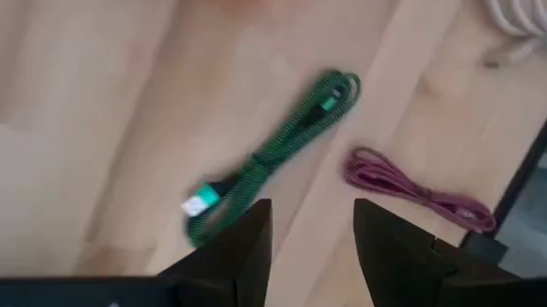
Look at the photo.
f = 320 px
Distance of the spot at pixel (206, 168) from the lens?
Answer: 0.235 m.
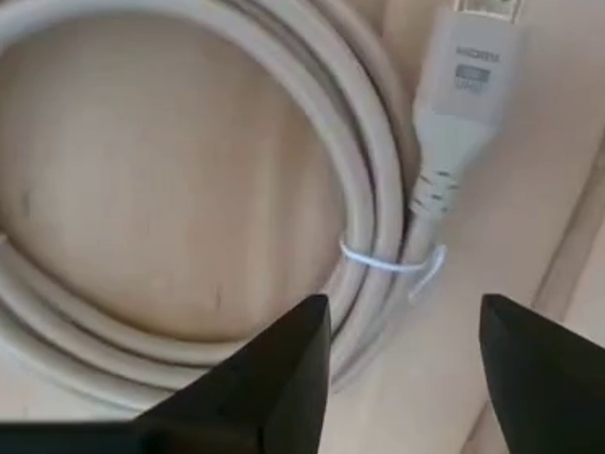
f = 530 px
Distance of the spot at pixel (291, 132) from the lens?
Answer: 0.133 m.
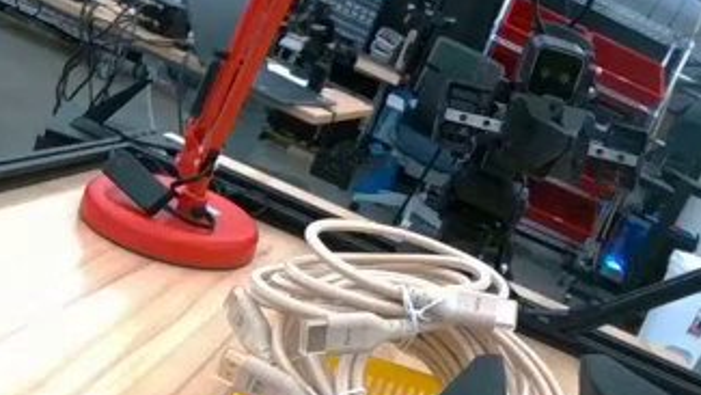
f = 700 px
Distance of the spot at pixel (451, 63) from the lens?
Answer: 4.636 m.
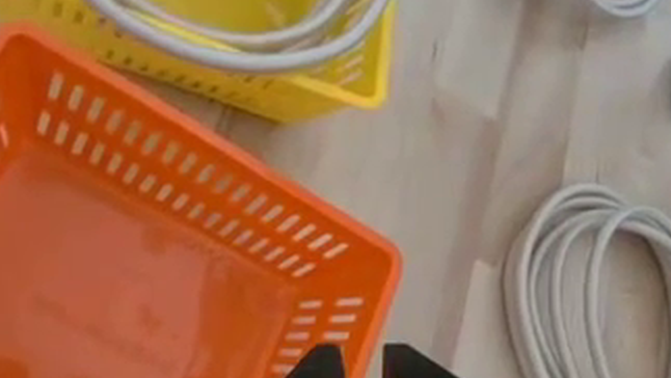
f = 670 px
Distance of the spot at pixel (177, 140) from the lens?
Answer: 0.222 m.
